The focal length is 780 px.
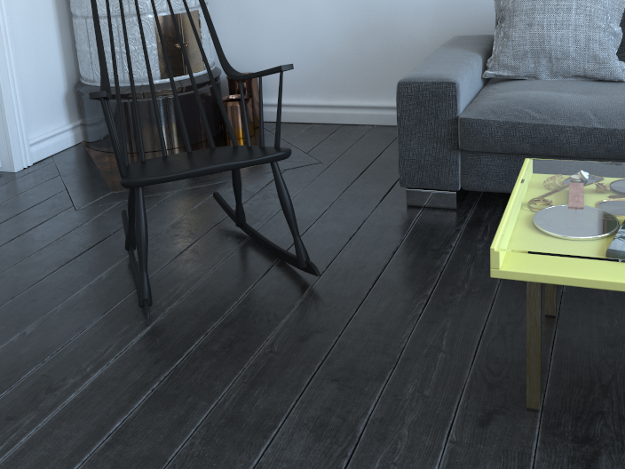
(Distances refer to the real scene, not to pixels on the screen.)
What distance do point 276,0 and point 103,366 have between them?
2537mm

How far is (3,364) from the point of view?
206cm

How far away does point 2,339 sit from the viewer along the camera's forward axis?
2.18 m

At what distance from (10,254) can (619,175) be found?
10166mm

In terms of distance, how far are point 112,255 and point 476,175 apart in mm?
1295

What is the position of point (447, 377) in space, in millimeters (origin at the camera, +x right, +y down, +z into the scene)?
(313, 328, 1896)

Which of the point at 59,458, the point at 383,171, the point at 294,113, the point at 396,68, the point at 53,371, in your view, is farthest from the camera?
the point at 294,113

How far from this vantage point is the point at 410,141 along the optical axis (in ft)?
9.23

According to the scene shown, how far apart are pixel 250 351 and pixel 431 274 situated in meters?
0.64

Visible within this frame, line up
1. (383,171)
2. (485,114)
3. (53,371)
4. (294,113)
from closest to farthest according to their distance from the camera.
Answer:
1. (53,371)
2. (485,114)
3. (383,171)
4. (294,113)

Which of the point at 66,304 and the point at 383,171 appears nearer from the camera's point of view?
the point at 66,304

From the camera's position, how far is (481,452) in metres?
1.65

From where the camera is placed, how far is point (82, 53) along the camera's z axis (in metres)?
3.81

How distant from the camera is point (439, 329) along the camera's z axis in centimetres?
210

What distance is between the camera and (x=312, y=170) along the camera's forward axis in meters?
3.42

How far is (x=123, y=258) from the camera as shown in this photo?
264cm

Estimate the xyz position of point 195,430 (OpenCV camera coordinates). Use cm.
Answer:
(-26, 42, 178)

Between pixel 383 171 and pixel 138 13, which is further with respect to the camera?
pixel 383 171

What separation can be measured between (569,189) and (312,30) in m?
7.77

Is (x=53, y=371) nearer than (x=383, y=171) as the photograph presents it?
Yes

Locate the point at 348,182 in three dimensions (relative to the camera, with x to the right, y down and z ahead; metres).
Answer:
(0.15, -0.21, 3.24)

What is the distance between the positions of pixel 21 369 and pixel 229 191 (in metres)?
1.36

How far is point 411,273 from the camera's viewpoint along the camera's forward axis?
7.92 ft
